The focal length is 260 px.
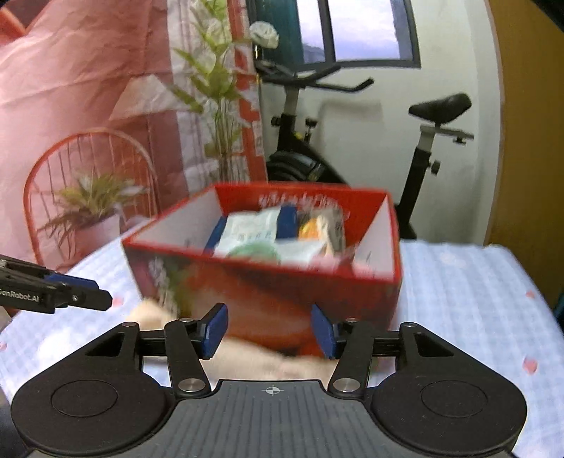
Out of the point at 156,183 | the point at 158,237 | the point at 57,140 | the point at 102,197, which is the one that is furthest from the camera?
the point at 156,183

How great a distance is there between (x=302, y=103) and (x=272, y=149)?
1.164ft

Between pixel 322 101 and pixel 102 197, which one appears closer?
pixel 102 197

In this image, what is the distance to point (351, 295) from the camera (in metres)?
0.195

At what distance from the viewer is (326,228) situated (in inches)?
13.98

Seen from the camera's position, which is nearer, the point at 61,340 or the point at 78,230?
the point at 61,340

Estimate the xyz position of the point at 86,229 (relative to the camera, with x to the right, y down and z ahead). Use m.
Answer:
(-0.492, -0.044, 0.577)

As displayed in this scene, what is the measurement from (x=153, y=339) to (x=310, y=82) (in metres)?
0.861

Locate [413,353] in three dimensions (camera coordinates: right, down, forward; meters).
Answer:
(0.043, 0.032, 0.065)

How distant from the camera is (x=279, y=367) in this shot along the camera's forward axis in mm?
230

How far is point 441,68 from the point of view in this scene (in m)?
0.762

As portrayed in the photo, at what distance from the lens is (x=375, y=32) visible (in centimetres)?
92.5

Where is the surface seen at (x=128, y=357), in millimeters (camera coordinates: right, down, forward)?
(-41, 32, 63)

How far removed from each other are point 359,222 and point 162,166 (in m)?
0.614

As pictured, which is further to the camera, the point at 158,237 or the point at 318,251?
the point at 158,237

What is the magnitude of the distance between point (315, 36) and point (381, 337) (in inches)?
64.56

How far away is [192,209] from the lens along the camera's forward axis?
40.8cm

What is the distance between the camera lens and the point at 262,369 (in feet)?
0.758

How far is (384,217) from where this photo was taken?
0.313m

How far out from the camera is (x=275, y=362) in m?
0.234

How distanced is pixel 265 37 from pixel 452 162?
1204 mm

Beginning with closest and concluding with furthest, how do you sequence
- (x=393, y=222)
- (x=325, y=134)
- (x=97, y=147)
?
(x=393, y=222), (x=97, y=147), (x=325, y=134)

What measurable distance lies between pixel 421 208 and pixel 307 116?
0.752 meters
